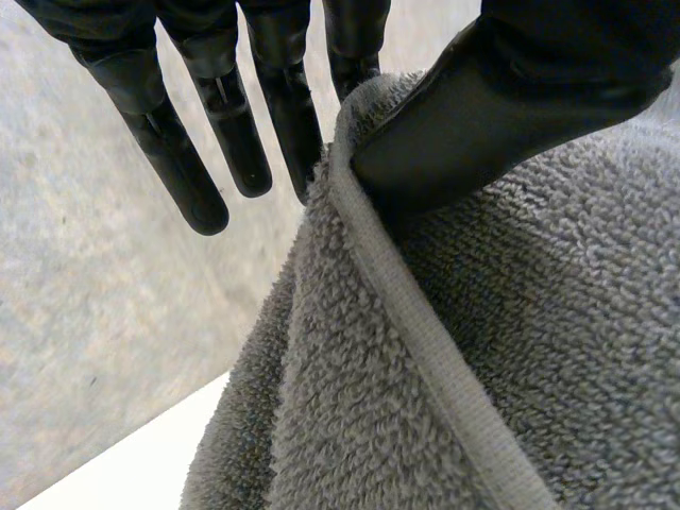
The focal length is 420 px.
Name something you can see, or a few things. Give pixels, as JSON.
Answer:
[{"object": "towel", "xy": [446, 372]}]

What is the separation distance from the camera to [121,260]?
59.8cm

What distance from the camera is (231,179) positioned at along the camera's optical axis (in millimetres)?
674

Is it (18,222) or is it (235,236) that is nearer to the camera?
(18,222)

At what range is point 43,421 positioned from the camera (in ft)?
1.834

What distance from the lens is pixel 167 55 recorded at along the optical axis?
2.004 feet

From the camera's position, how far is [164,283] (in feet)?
2.068

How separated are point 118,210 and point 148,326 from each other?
6.91 inches

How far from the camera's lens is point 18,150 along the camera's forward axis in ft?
1.726

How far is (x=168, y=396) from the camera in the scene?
64.4 cm

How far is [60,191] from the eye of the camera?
0.552 metres

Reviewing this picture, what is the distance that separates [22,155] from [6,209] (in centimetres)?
7.2

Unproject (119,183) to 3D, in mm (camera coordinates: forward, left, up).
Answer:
(589, 315, 107)

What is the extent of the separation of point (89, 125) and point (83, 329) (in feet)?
0.925

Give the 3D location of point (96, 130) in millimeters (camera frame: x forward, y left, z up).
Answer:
(570, 337, 177)

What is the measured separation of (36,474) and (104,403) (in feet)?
0.378

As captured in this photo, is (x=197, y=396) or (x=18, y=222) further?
(x=197, y=396)
